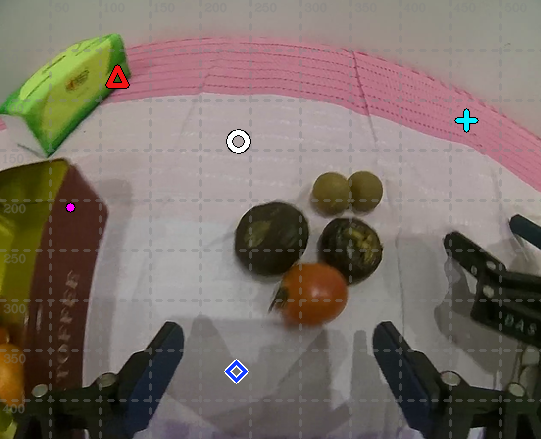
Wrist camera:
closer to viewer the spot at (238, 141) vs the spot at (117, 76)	The spot at (238, 141).
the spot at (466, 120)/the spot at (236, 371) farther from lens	The spot at (466, 120).
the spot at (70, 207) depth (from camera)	116 millimetres.
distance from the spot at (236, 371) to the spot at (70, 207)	127 millimetres.
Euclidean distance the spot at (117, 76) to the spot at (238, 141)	183 millimetres.
